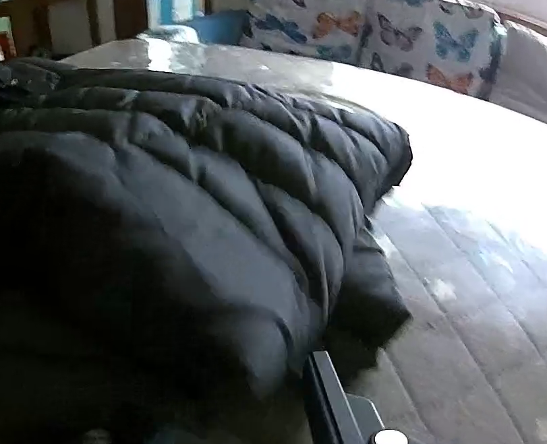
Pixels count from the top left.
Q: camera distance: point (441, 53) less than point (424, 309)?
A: No
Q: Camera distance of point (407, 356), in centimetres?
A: 22 centimetres
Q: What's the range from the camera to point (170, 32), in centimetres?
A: 144 centimetres
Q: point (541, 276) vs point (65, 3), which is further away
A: Point (65, 3)
